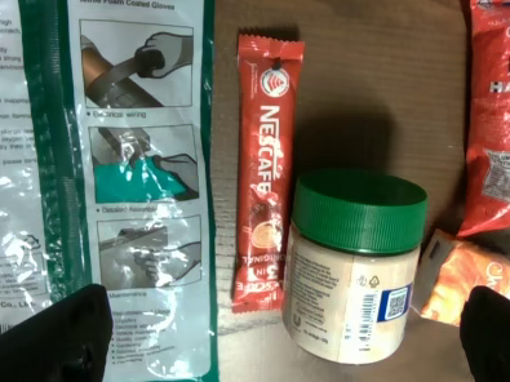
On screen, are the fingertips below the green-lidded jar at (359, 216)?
yes
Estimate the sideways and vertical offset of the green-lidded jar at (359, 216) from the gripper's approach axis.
right 34 mm; down 30 mm
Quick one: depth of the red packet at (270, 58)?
about 210 mm
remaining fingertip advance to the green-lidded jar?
about 83 mm
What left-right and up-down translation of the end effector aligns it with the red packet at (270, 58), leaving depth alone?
left 6 mm; up 25 mm
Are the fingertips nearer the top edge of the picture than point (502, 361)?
yes
